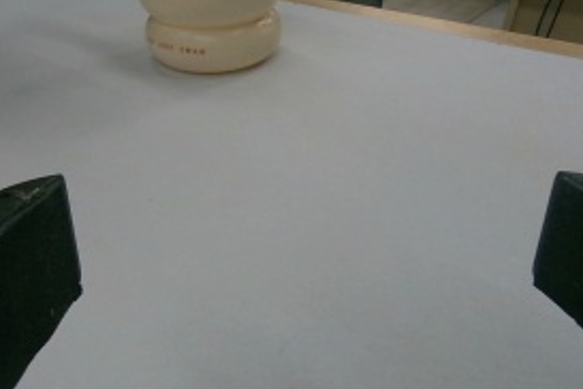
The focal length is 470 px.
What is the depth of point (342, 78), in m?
0.330
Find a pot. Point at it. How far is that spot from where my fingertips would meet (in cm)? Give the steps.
Where the fingertips would meet: pixel (309, 225), depth ≈ 11.2 cm
Pot: pixel (212, 7), depth ≈ 30.2 cm
Forward = object depth − fingertip depth = 30.2 − 11.2 = 19.0 cm
Right of the fingertips ≈ -4.8 cm
Down from the fingertips ≈ -13.1 cm
Distance = √(forward² + right² + down²) = √(19.0² + (-4.8)² + (-13.1)²) = 23.6 cm
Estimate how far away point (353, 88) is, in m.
0.317
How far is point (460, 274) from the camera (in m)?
0.181
